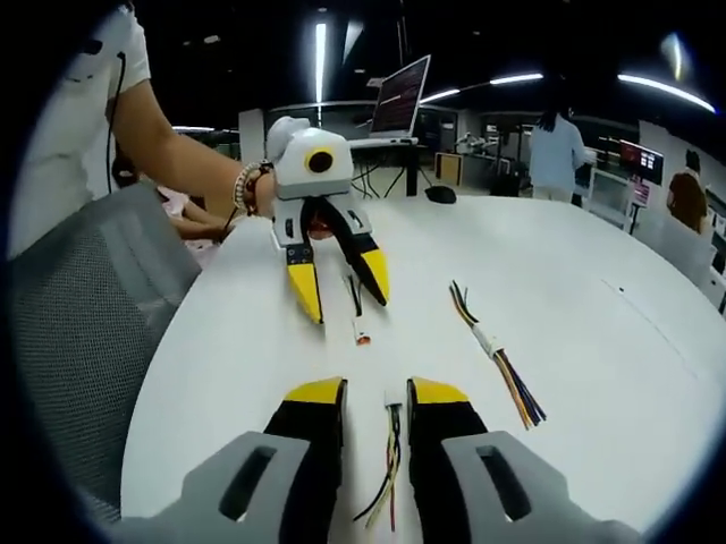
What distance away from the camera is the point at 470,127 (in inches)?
186.81

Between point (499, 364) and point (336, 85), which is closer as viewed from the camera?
point (499, 364)

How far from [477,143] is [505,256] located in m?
5.296

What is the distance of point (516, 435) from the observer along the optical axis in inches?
4.05

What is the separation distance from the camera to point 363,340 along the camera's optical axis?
184 millimetres

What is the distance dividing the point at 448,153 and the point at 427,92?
74.87 inches

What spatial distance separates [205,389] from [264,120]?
270.49 inches

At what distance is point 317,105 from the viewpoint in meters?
4.934

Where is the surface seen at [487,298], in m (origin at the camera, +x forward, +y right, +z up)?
(0.224, 0.118, -0.023)

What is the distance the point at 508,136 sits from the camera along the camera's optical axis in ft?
13.239

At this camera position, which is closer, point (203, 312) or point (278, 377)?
point (278, 377)

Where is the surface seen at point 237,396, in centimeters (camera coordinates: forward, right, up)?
(13.4, -9.4, -8.5)

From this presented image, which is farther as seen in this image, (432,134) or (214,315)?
(432,134)

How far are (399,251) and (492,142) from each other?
5.365 metres

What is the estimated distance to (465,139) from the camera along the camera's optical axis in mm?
4452

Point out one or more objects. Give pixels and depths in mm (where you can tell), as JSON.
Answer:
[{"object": "open laptop", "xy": [405, 95], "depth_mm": 504}, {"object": "bracelet", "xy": [243, 187]}, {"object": "cable", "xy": [389, 453]}]

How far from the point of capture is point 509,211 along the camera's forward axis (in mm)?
519

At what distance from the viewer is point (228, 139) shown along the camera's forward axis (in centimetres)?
487.7
